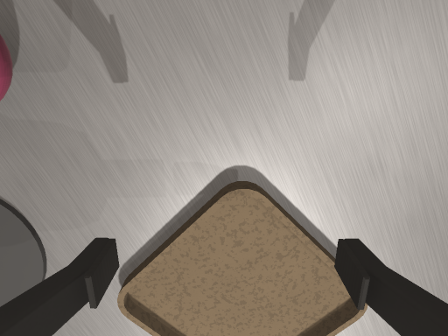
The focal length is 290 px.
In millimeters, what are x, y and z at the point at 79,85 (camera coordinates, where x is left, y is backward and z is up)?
(80, -159, 46)

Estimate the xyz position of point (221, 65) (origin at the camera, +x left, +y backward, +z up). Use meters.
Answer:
(0.002, -0.156, 0.056)

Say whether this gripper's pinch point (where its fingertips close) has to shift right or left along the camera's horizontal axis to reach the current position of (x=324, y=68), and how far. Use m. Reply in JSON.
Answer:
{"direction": "right", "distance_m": 0.054}

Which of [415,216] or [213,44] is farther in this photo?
[415,216]

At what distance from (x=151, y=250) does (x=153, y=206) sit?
0.032 meters

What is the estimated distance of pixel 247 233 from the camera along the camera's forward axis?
0.186 meters

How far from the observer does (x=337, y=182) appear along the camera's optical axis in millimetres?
178

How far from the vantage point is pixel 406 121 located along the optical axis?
0.545 feet

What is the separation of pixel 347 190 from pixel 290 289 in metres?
0.081

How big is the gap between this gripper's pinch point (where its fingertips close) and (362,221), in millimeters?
120

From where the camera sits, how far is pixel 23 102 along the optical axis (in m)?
0.162

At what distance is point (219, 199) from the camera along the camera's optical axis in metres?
0.168

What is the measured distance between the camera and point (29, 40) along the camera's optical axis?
152 millimetres

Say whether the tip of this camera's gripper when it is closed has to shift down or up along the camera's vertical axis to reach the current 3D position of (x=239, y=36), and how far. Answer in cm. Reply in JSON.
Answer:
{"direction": "up", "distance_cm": 10.1}

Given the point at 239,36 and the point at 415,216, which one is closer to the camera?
the point at 239,36

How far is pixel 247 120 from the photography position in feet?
0.544

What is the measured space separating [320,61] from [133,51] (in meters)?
0.101

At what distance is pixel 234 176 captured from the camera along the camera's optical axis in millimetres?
177

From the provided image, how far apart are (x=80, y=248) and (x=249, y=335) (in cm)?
13.7

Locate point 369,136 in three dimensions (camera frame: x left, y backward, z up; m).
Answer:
(-0.086, -0.169, 0.018)

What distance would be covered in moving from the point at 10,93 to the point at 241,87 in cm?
12.9

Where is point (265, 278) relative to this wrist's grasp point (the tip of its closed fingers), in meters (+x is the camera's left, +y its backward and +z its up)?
(-0.028, -0.091, -0.045)

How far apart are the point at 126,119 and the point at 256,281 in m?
0.136

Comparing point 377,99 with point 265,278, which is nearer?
point 377,99

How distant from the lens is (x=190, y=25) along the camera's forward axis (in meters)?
0.150
